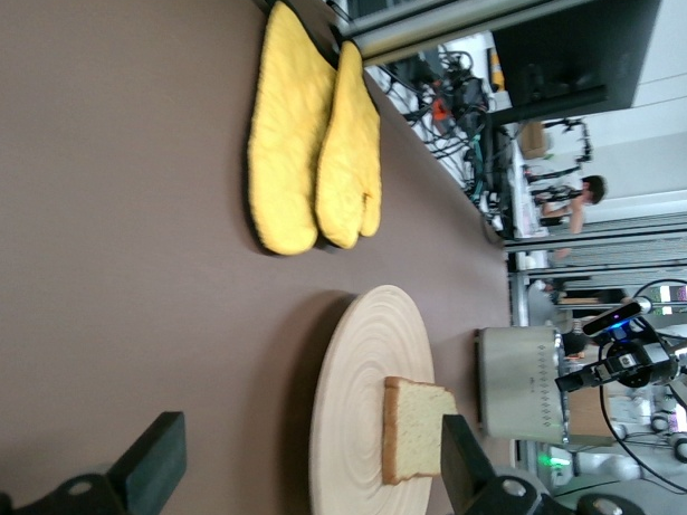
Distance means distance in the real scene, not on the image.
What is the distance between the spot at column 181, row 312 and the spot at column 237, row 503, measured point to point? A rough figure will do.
It comes to 15 centimeters.
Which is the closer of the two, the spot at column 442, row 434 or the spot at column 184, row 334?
That's the spot at column 442, row 434.
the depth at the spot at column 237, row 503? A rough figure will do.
Estimated at 31 centimeters.
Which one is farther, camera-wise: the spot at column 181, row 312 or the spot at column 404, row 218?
The spot at column 404, row 218 is the more distant one.
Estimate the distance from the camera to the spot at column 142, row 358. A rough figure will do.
26 centimeters from the camera.
